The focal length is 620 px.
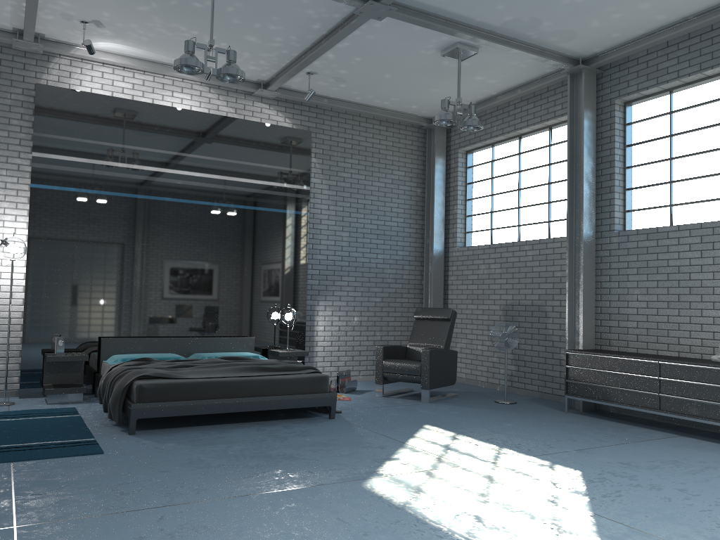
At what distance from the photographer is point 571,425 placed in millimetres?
6075

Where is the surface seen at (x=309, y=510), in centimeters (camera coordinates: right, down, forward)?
(-28, 131, 340)

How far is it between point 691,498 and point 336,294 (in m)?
5.74

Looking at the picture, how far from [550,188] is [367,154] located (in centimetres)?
272

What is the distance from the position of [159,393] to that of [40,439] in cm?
94

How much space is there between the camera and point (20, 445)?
4.64m

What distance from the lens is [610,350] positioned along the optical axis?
6877 millimetres

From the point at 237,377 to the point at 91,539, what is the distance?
281 centimetres

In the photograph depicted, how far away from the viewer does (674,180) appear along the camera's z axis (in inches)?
260

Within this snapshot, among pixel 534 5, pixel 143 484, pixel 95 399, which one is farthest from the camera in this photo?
pixel 95 399

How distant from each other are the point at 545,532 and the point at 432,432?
2441 millimetres

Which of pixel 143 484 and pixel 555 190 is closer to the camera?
pixel 143 484

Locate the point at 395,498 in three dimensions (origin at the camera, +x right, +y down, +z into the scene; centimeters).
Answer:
(21, 134, 365)

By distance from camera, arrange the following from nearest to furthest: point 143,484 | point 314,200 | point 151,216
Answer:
point 143,484 → point 151,216 → point 314,200

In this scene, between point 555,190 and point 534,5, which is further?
point 555,190

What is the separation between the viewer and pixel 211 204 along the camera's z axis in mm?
7915

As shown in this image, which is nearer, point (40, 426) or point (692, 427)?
point (40, 426)

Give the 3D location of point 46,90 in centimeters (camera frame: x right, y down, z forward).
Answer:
(-353, -202, 702)

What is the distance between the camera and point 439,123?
22.7 feet

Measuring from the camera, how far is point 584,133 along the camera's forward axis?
705cm

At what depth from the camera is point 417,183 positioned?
9.69 m

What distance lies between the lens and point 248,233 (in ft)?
26.7

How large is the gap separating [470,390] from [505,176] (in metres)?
3.03
